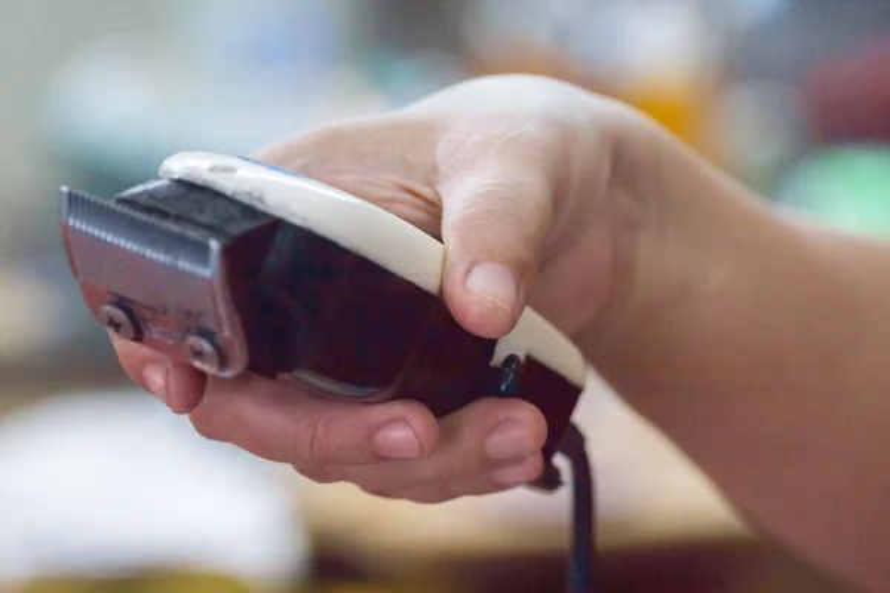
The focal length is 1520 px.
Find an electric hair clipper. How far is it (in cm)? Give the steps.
Position in the image: (301, 291)
Edges: (61, 202), (582, 389)
Span in pixels = √((582 - 61)² + (389 - 202)²) = 554 px
Real span ≈ 14.5 cm
Depth = focal length × real span / span in pixels = 1520 × 14.5 / 554 = 39.8 cm
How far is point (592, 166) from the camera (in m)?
0.55
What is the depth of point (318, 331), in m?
0.40
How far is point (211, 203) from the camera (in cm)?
39.5
